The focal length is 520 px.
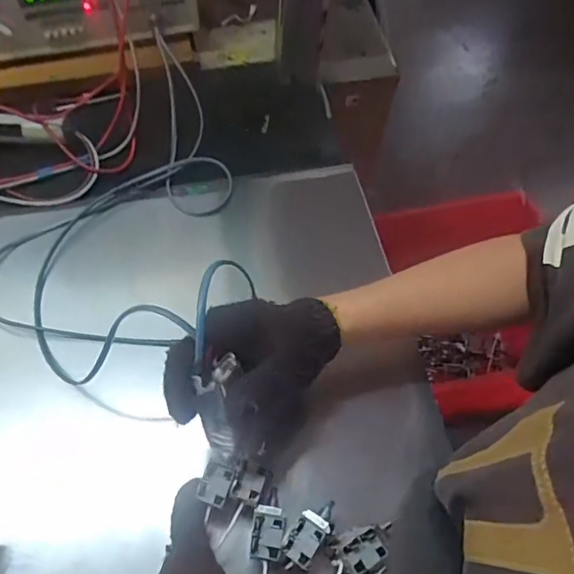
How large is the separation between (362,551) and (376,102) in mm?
804

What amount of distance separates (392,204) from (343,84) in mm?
820

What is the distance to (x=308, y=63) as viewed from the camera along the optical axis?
3.445 feet

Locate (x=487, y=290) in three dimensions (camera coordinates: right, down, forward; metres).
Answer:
(0.160, 0.004, 0.430)

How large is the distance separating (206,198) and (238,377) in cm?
33.5

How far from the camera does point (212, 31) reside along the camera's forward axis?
0.787 metres

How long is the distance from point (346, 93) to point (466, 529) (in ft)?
2.479

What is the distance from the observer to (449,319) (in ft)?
1.438

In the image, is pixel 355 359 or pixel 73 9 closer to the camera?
pixel 355 359

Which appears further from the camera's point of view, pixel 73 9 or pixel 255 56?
pixel 255 56

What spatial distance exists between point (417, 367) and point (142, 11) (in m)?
0.538

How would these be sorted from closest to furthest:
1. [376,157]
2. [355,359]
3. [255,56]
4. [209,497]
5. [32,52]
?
[209,497], [355,359], [32,52], [255,56], [376,157]

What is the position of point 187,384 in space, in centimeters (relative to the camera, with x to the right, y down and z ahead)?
(-6.5, 6.4, 32.7)

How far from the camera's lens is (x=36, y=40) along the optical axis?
658 mm

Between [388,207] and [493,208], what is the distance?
18.29 inches

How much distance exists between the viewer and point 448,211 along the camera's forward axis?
118.9 centimetres

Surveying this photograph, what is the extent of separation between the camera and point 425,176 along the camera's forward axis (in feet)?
5.528

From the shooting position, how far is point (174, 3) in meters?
0.676

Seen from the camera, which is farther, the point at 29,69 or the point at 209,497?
the point at 29,69

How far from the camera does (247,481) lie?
38.5cm

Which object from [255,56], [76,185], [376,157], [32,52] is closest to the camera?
[76,185]

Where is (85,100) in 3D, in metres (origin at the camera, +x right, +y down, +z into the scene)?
(-0.277, -0.254, 0.709)

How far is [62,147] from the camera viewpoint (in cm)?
60.2
